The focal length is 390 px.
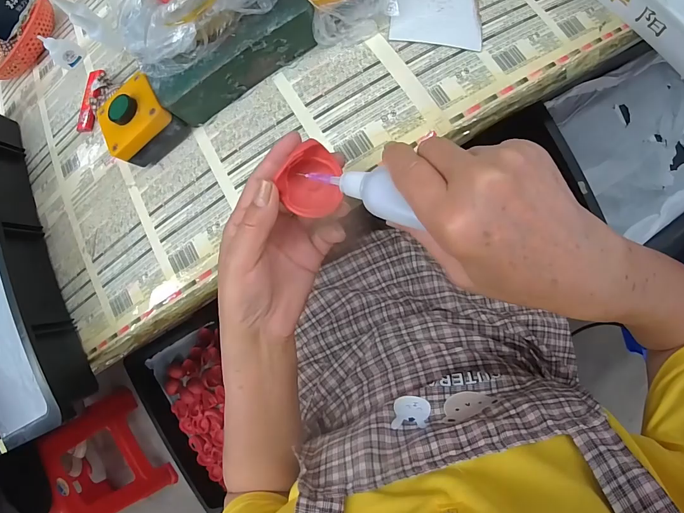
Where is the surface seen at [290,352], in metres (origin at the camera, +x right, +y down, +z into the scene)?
(-0.040, 0.075, 0.299)

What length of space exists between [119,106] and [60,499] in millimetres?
1156

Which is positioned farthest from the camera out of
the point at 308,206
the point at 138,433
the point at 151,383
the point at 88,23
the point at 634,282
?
the point at 138,433

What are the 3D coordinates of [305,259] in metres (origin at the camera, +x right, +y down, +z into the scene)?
(-0.028, 0.002, 0.302)

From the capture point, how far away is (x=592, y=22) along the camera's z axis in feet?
1.013

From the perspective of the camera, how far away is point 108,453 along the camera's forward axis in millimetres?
1301

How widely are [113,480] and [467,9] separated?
1.913 m

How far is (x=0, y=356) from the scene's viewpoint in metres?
0.397

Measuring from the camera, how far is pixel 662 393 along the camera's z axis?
8.38 inches

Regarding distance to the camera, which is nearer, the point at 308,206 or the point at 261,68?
the point at 308,206

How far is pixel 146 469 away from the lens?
1111 millimetres

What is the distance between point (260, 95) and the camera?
356mm

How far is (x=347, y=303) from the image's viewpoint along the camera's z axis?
512 millimetres

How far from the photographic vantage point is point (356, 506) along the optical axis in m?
0.235

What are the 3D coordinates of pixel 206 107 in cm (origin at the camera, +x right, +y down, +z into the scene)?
(-12.8, -14.4, 34.3)

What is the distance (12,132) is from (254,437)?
52.0 centimetres

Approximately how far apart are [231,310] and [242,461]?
180 mm

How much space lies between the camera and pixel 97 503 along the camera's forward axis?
0.833 m

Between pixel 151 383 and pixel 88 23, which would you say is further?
pixel 151 383

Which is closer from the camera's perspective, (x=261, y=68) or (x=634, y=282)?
(x=634, y=282)

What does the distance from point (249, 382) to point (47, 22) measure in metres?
0.582

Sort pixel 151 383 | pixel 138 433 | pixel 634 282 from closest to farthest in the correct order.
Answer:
pixel 634 282 < pixel 151 383 < pixel 138 433

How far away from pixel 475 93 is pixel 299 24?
0.558ft
